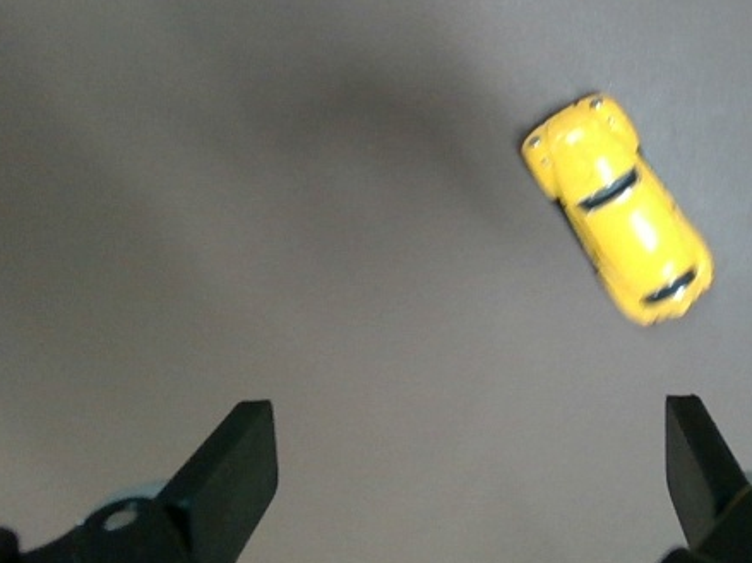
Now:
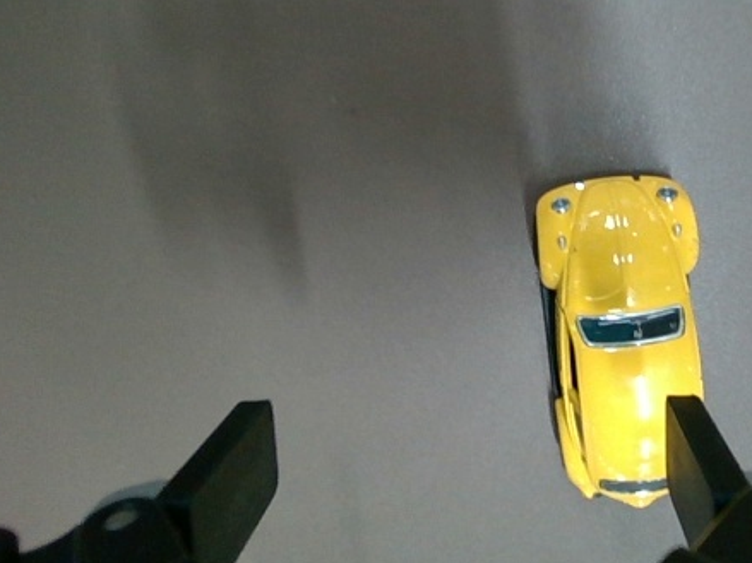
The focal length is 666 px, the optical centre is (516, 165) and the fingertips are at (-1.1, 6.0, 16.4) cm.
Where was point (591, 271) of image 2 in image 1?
[570, 169]
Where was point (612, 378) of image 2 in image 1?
[613, 223]
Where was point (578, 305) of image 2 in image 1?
[571, 195]
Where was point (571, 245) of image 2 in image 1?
[551, 161]
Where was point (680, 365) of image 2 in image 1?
[655, 197]
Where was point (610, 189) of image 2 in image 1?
[561, 117]
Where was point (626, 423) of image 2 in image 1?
[638, 251]
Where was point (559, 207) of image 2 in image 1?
[534, 143]
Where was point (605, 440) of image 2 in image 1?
[630, 266]
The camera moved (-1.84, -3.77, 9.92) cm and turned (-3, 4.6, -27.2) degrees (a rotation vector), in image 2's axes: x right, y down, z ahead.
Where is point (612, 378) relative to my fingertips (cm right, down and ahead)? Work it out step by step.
In image 1: (613, 223)
Lens distortion: small
Corrected for the turn = (613, 223) rotated by (3, -4.6, 27.2) degrees = (532, 214)
Shift in y = 214 − 378 = -164 px
Pixels from centre = 214 − 165 = 49 px
Depth = (focal length × move down − pixels from centre × move ahead) ÷ shift = (666 × (-3.77) − 49 × 9.92) ÷ (-164) = (-2510.82 − 486.08) ÷ (-164) = -2996.9 ÷ (-164) = 18.3 cm
Right of the camera = (x − centre x) × depth ÷ focal length = (612 − 516) × 18.3 ÷ 666 = 2.6 cm
Down from the camera = (y − centre y) × depth ÷ focal length = (378 − 165) × 18.3 ÷ 666 = 5.9 cm
Offset = (right, down, depth) − fingertips = (2.6, 5.9, 18.3) − (-1.1, 6.0, 16.4) = (3.7, -0.1, 1.9) cm
Between the fingers? no
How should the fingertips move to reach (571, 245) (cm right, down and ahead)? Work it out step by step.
In image 1: (551, 161)
Lens distortion: small
Corrected for the turn = (551, 161) rotated by (3, -4.6, 27.2) degrees = (506, 131)
Shift in y = 131 − 245 = -114 px
Pixels from centre = 131 − 165 = -34 px
Depth = (focal length × move down − pixels from centre × move ahead) ÷ shift = (666 × (-3.77) − (-34) × 9.92) ÷ (-114) = (-2510.82 − (-337.28)) ÷ (-114) = -2173.54 ÷ (-114) = 19.1 cm
Right of the camera = (x − centre x) × depth ÷ focal length = (571 − 516) × 19.1 ÷ 666 = 1.6 cm
Down from the camera = (y − centre y) × depth ÷ focal length = (245 − 165) × 19.1 ÷ 666 = 2.3 cm
Offset = (right, down, depth) − fingertips = (1.6, 2.3, 19.1) − (-1.1, 6.0, 16.4) = (2.7, -3.7, 2.7) cm
Between the fingers? no
